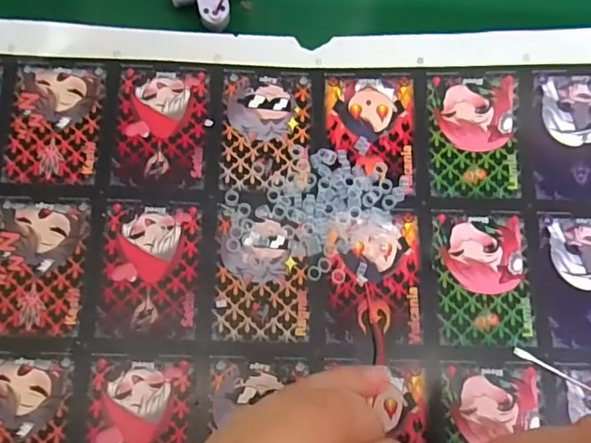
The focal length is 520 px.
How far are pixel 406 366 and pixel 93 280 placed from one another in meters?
0.19

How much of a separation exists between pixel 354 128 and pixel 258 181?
72 millimetres

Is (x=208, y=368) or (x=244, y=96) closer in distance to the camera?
(x=208, y=368)

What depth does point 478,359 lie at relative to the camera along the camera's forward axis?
0.992ft

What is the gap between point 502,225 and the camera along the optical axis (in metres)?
0.33

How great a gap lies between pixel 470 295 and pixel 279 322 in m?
0.12

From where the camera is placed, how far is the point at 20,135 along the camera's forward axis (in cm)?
32.4

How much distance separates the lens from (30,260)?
0.995 feet

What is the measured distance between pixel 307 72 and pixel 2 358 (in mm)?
257

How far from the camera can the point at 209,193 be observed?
321mm

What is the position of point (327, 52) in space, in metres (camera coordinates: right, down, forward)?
(0.020, -0.112, 0.350)

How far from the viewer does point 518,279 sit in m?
0.32

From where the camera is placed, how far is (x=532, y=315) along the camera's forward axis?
0.31m

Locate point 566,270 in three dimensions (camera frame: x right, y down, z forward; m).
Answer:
(0.165, 0.030, 0.321)

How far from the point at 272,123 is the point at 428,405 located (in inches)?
7.75

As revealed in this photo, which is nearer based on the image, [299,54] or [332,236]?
[332,236]

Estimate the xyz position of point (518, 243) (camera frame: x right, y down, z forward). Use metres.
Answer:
(0.137, 0.014, 0.324)

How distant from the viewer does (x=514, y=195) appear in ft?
1.09

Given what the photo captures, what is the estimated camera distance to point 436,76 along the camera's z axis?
347 millimetres

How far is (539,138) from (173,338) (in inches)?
10.28
